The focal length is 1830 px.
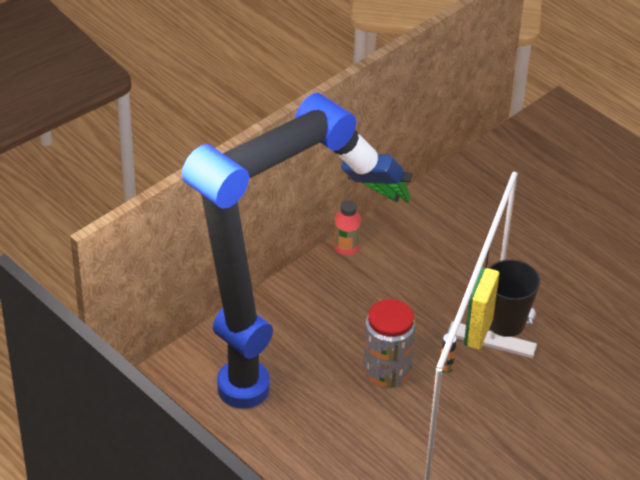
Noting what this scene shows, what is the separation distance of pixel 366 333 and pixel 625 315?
521 millimetres

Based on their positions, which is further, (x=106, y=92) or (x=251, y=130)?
(x=106, y=92)

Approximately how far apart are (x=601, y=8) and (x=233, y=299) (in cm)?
230.8

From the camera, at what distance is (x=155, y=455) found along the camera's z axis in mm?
2736

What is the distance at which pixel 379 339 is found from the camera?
314.6cm

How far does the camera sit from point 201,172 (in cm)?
277.4

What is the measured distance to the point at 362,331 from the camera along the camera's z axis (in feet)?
10.92

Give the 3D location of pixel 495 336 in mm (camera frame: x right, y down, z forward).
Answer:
(318, 175, 3311)

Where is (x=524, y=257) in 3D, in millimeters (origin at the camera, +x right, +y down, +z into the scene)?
(388, 33, 3470)

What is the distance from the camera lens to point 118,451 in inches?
111.76

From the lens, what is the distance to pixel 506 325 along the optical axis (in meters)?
2.99

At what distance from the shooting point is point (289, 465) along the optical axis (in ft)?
10.21

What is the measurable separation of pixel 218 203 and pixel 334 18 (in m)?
2.23

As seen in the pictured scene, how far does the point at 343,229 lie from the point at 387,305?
0.942 feet

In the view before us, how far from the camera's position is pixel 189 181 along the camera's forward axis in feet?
9.17

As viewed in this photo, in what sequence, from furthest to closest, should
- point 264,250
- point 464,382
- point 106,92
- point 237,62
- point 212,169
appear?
point 237,62 > point 106,92 > point 264,250 > point 464,382 > point 212,169

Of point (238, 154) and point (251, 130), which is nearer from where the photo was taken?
point (238, 154)
